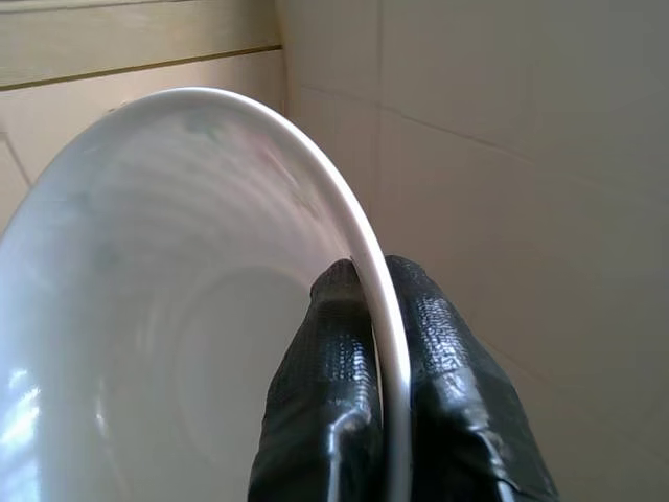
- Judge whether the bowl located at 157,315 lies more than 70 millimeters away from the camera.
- Yes.
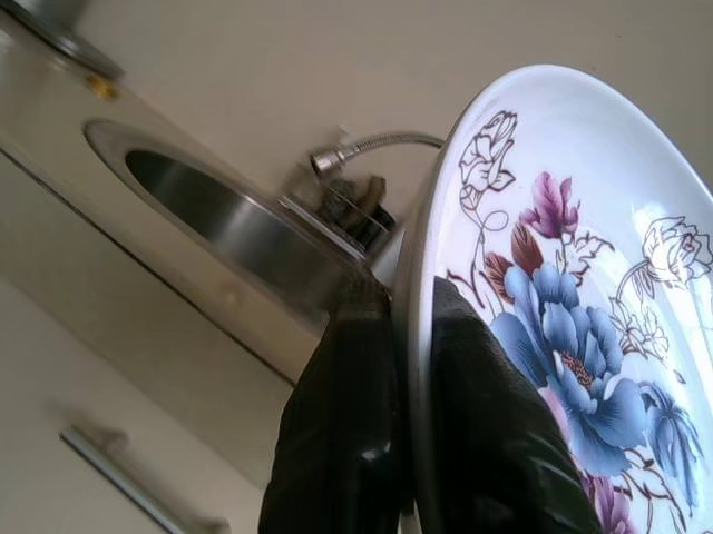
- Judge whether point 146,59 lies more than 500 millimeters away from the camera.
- Yes.
